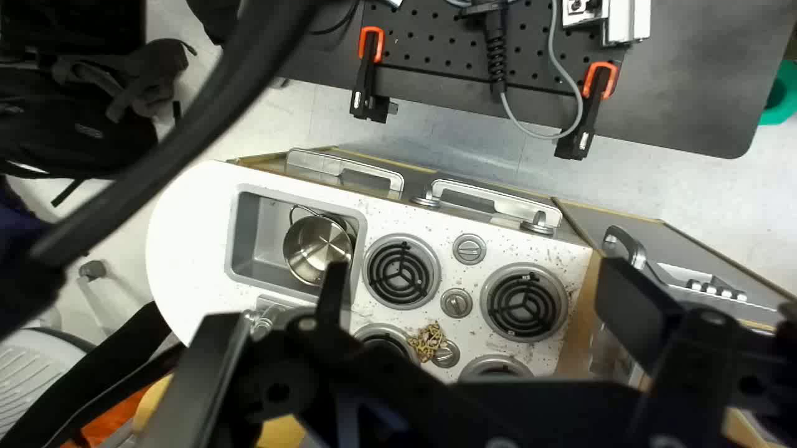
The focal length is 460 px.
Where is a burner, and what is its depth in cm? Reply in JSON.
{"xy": [524, 297], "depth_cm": 73.3}
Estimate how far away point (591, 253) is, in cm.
69.9
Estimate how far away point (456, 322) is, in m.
0.77
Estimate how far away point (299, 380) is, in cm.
10.3
